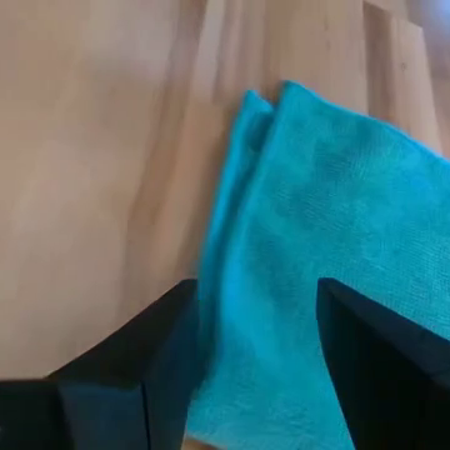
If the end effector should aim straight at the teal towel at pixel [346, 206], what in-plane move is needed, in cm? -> 4.0 cm to the right; 0.5 cm up
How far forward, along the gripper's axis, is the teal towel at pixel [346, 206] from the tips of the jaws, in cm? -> 6.2 cm
